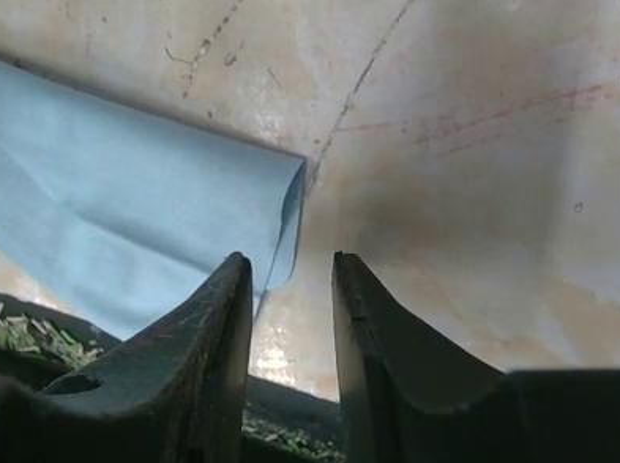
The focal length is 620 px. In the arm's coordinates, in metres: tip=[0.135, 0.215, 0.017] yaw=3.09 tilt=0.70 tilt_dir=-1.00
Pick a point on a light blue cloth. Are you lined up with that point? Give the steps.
Light blue cloth: at (115, 202)
Where the gripper would land if lowered vertically: (314, 246)
Offset right in the image ≈ -0.064 m
Offset up in the image ≈ 0.002 m
Image right, in the arm's axes = (cos(yaw), sin(yaw)) = (cos(3.09), sin(3.09)) = (-0.999, 0.052)
Image up, in the arm's axes = (-sin(yaw), cos(yaw)) = (-0.052, -0.999)
Move = offset right * image right + offset up * image up = -0.064 * (-0.999, 0.052) + 0.002 * (-0.052, -0.999) = (0.064, -0.005) m
New position = tip + move = (0.135, 0.215) + (0.064, -0.005) = (0.199, 0.210) m
Length of the move = sqrt(0.064^2 + (-0.005)^2) = 0.064 m
Lined up (within 0.02 m)? 0.064 >= 0.02, so no
